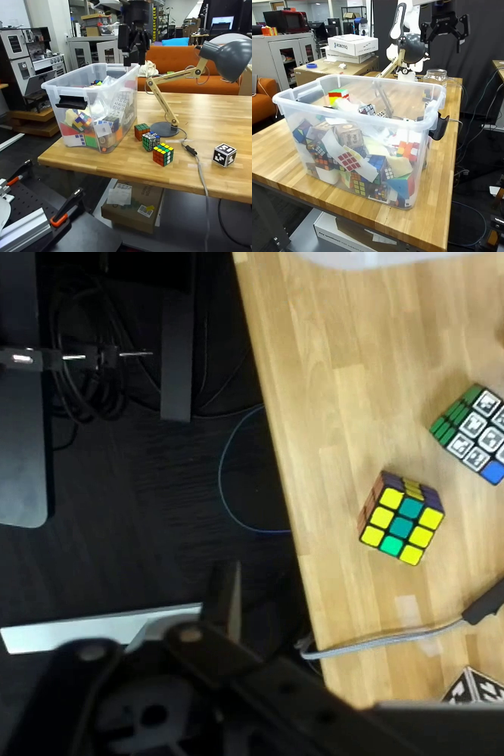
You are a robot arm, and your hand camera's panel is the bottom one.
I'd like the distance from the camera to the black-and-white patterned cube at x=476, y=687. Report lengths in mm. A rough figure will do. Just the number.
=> 512
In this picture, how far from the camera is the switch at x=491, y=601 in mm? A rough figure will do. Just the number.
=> 493
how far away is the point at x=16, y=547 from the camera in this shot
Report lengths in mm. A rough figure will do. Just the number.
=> 1465
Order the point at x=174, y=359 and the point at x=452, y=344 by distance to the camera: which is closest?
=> point at x=452, y=344
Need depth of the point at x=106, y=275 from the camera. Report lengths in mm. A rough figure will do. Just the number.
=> 773
